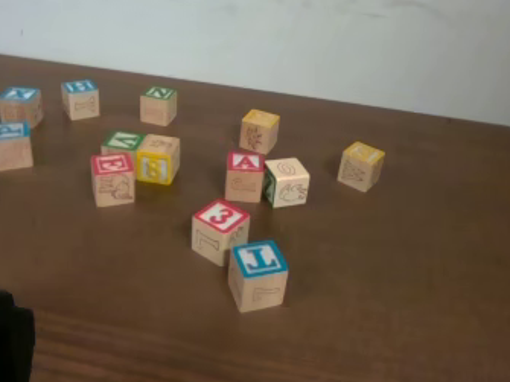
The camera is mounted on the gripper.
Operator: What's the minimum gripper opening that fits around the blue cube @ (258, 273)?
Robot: Close to 3.8 centimeters.
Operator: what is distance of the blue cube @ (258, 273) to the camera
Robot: Depth: 30.4 centimeters.
